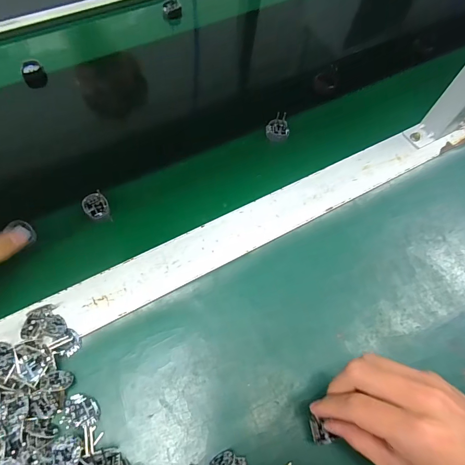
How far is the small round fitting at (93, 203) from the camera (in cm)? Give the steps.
Endpoints: (89, 193), (102, 219)
Actual size ≈ 3.1 cm
Apparent size = √((102 - 89)² + (219 - 193)²) = 29 px
Focal length ≈ 350 px
Depth = focal length × actual size / apparent size = 350 × 3.1 / 29 = 37.4 cm
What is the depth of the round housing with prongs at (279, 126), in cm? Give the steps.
Endpoints: (278, 111), (278, 141)
Actual size ≈ 3.8 cm
Apparent size = 141 - 111 = 30 px
Depth = focal length × actual size / apparent size = 350 × 3.8 / 30 = 44.3 cm
